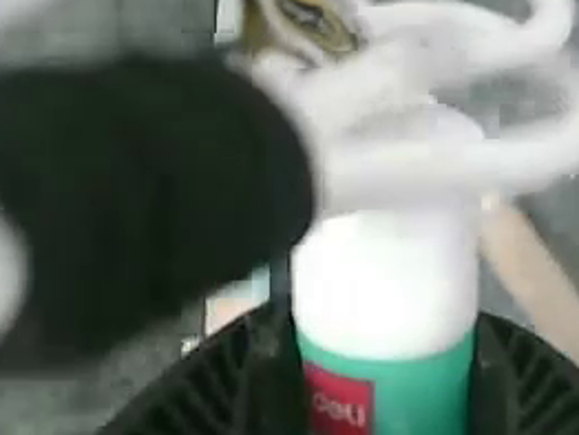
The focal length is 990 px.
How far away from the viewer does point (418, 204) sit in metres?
0.112

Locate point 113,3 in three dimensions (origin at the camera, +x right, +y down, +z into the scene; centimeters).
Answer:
(-3.6, -4.4, 21.3)

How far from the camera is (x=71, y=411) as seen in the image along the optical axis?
213 millimetres

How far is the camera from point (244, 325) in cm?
12.4

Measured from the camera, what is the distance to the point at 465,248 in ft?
0.384

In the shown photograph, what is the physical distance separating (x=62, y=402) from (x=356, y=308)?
4.53 inches

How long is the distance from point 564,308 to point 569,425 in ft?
0.296

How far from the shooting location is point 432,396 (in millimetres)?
118

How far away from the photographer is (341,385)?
118 mm

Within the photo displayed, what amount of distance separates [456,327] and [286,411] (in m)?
0.022

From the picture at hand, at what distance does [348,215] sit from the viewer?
112mm

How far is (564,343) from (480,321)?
0.074 metres

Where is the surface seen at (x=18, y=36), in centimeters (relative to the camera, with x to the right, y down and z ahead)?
(-5.5, -3.8, 21.6)

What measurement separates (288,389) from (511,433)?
0.090 ft

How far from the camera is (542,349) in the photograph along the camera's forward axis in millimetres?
117

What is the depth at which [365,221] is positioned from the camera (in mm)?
112

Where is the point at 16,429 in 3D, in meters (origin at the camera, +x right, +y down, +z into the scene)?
(-0.054, 0.042, 0.215)
